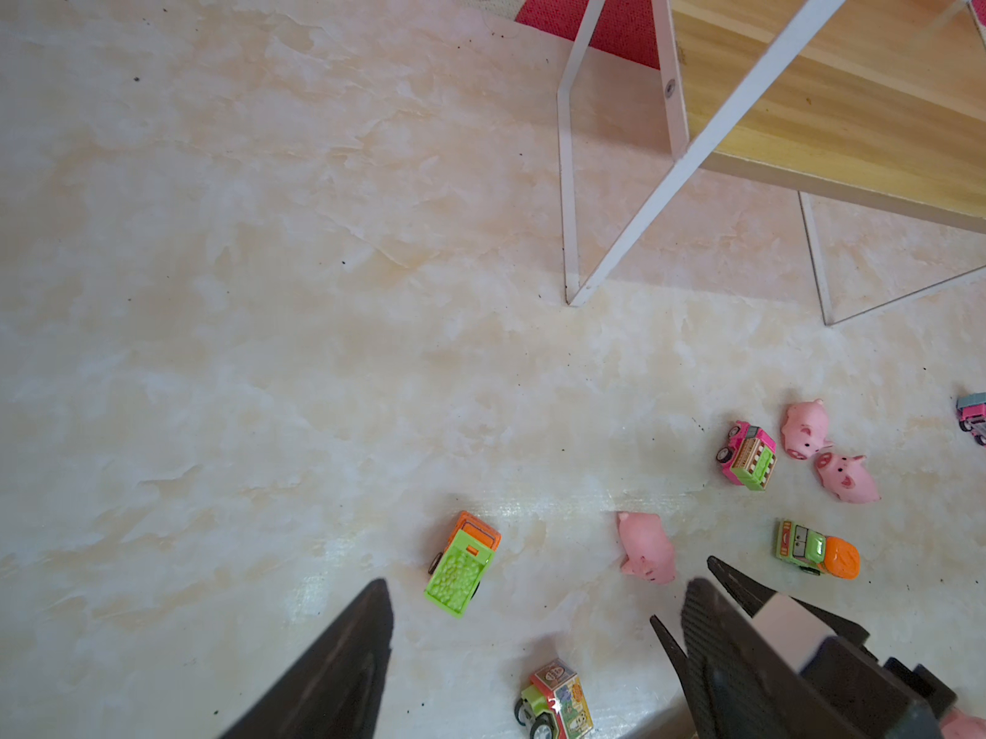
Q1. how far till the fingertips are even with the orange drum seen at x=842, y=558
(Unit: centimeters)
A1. Around 15.1 cm.

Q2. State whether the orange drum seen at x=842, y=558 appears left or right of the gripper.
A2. Right.

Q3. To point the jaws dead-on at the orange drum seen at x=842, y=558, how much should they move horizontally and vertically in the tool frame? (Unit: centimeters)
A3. Right 22.9 cm and down 17.6 cm.

